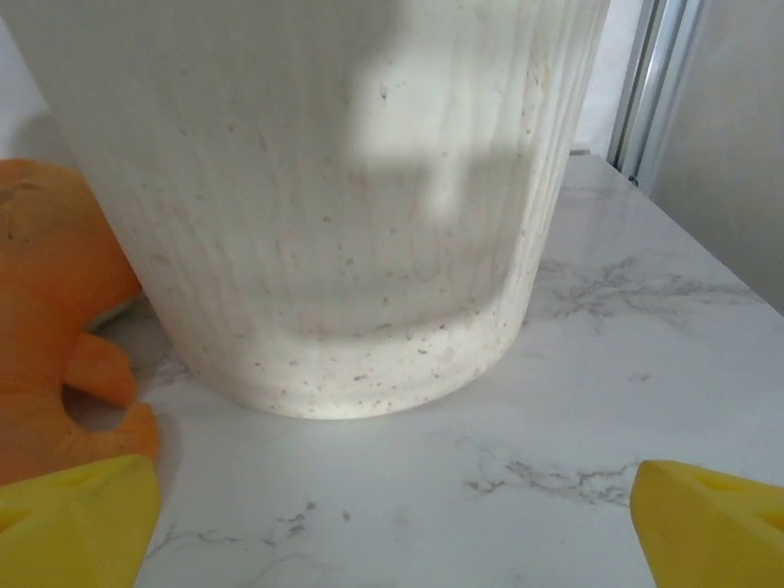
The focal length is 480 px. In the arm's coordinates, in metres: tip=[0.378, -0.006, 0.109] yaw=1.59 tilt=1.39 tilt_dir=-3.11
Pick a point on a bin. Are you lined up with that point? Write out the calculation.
Bin: at (331, 184)
Spot straight below the gripper: below the image
Error right in the image ≈ -0.018 m
Error up in the image ≈ 0.079 m
Image right, in the arm's axes = (cos(yaw), sin(yaw)) = (cos(1.59), sin(1.59)) = (-0.019, 1.000)
Image up, in the arm's axes = (-sin(yaw), cos(yaw)) = (-1.000, -0.019)
Move = error right · image right + error up · image up = -0.018 · (-0.019, 1.000) + 0.079 · (-1.000, -0.019) = (-0.079, -0.020) m
New position = tip + move = (0.378, -0.006) + (-0.079, -0.020) = (0.299, -0.026) m
Length of the move = √((-0.079)² + (-0.020)²) = 0.081 m
Lined up (within 0.02 m)? 0.081 ≥ 0.02, so no
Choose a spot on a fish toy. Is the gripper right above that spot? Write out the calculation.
Fish toy: at (49, 282)
Spot straight below the gripper: below the image
Error right in the image ≈ -0.166 m
Error up in the image ≈ 0.133 m
Image right, in the arm's axes = (cos(yaw), sin(yaw)) = (cos(1.59), sin(1.59)) = (-0.019, 1.000)
Image up, in the arm's axes = (-sin(yaw), cos(yaw)) = (-1.000, -0.019)
Move = error right · image right + error up · image up = -0.166 · (-0.019, 1.000) + 0.133 · (-1.000, -0.019) = (-0.130, -0.169) m
New position = tip + move = (0.378, -0.006) + (-0.130, -0.169) = (0.248, -0.175) m
Length of the move = √((-0.130)² + (-0.169)²) = 0.213 m
Lined up (within 0.02 m)? 0.213 ≥ 0.02, so no
